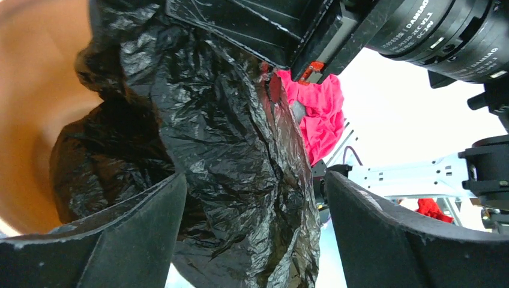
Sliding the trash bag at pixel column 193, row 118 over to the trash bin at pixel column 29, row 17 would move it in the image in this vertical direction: up.
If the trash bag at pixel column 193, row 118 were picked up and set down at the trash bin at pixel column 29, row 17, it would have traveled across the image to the left.
